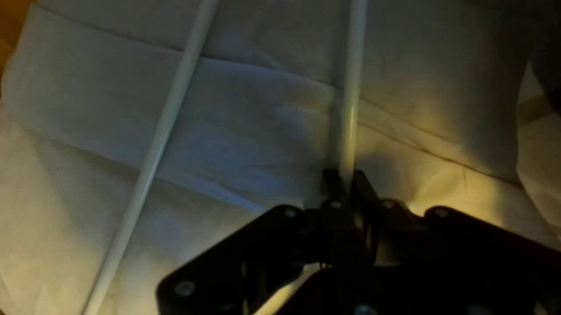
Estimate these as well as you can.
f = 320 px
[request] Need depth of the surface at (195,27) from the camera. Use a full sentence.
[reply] The camera is separated from the surface at (195,27) by 15.5 cm.
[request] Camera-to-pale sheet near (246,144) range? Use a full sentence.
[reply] The camera sees the pale sheet near (246,144) at a depth of 17.2 cm.
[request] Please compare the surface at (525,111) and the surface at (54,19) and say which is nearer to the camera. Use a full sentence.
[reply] When the surface at (525,111) and the surface at (54,19) are compared by distance to the camera, the closer is the surface at (525,111).
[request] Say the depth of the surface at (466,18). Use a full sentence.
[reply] From the lens, the surface at (466,18) is about 14.6 cm away.
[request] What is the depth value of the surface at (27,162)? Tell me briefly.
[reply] The scene depth at the surface at (27,162) is 18.4 cm.
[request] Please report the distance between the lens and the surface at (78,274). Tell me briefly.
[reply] The surface at (78,274) sits 20.6 cm from the camera.
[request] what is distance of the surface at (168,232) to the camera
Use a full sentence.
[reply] Looking through the camera, the surface at (168,232) is about 19.3 cm away.
